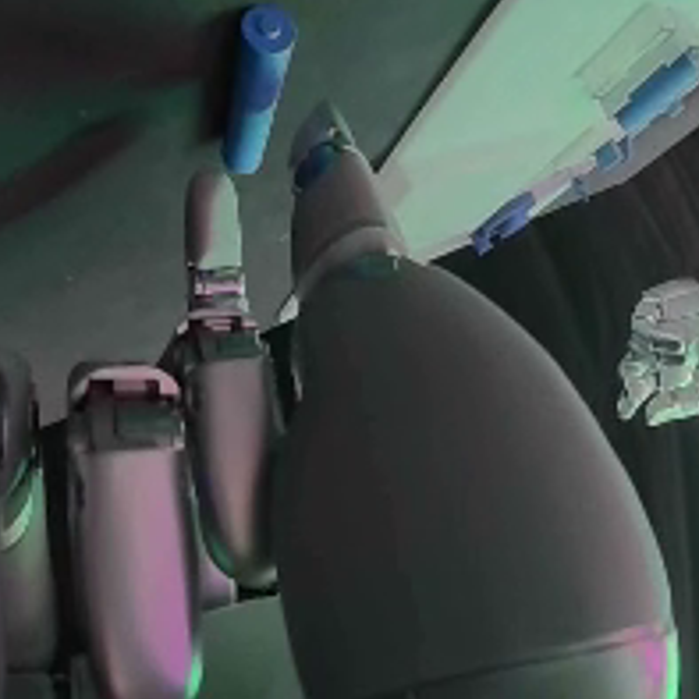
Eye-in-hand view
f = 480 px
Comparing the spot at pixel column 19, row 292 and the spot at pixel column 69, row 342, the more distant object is the spot at pixel column 69, row 342.
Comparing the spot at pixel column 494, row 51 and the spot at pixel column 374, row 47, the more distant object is the spot at pixel column 494, row 51.
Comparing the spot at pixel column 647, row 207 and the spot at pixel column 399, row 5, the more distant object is the spot at pixel column 647, row 207.
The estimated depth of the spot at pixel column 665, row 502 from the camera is 117.5 centimetres.
